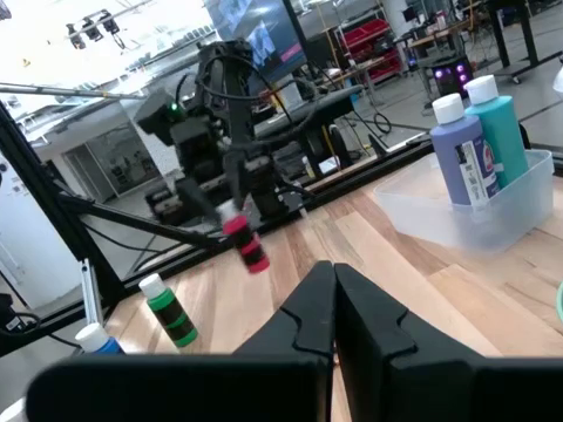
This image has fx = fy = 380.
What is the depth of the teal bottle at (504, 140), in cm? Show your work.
Real size ≈ 11.1 cm
Edges: (477, 79), (520, 175)
Size in pixels = √((520 - 477)² + (175 - 79)²) = 105 px
Depth = focal length · real size / size in pixels = 380 · 11.1 / 105 = 40.2 cm
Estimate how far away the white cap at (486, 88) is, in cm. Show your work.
Real size ≈ 2.9 cm
Edges: (468, 94), (496, 85)
Size in pixels = √((496 - 468)² + (94 - 85)²) = 29 px
Depth = focal length · real size / size in pixels = 380 · 2.9 / 29 = 38.0 cm
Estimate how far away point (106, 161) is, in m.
4.36
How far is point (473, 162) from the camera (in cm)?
36.8
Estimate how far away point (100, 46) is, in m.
4.09
